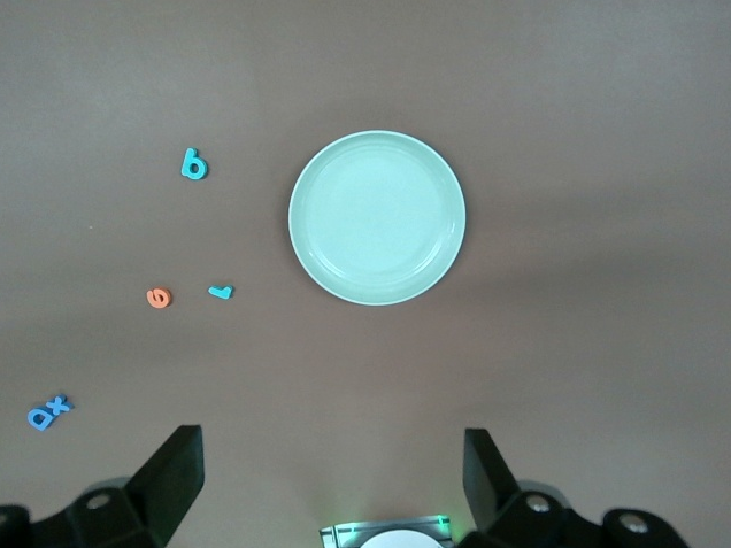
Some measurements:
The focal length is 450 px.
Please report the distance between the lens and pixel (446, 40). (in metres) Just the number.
0.466
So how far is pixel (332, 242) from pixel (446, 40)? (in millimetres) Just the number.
251
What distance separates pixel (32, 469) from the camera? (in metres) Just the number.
0.631
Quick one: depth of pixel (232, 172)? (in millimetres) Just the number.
506
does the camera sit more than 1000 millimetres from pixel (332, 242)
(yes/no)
No
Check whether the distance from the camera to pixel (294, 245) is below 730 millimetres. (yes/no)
Yes
